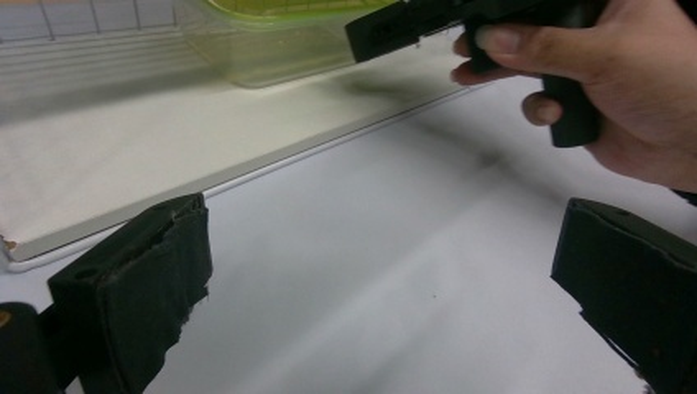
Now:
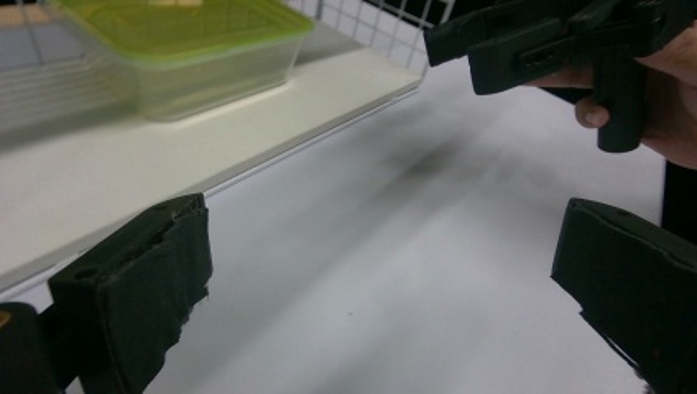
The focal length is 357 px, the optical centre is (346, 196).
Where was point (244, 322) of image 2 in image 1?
[322, 291]
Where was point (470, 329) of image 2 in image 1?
[562, 331]
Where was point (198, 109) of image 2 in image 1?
[281, 78]
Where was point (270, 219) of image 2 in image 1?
[348, 193]
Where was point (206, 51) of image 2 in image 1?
[299, 17]
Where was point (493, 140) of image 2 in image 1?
hidden
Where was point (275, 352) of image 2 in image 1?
[353, 326]
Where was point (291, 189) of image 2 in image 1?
[369, 166]
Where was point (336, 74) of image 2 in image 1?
[414, 57]
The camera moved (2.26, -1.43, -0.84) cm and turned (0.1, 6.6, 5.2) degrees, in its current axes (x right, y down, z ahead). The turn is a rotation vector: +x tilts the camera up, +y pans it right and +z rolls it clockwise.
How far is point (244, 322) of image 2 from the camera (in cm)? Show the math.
Same point in image 1: (322, 291)
Lens distortion: small
Corrected for the turn = (322, 291) rotated by (-0.1, -6.6, -5.2) degrees = (289, 297)
Disparity in x = 289 - 244 = 45 px
Pixels from centre = 289 - 346 = -57 px
Depth = (focal length * move right - pixels from centre * move ahead) / disparity = (357 * 2.26 - (-57) * (-0.84)) / 45 = (806.82 - 47.88) / 45 = 758.94 / 45 = 16.9 cm
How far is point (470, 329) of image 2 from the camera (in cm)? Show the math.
Same point in image 1: (562, 331)
Lens distortion: small
Corrected for the turn = (562, 331) rotated by (-0.1, -6.6, -5.2) degrees = (520, 306)
Disparity in x = 520 - 470 = 50 px
Pixels from centre = 520 - 346 = 174 px
Depth = (focal length * move right - pixels from centre * move ahead) / disparity = (357 * 2.26 - 174 * (-0.84)) / 50 = (806.82 - (-146.16)) / 50 = 952.98 / 50 = 19.1 cm
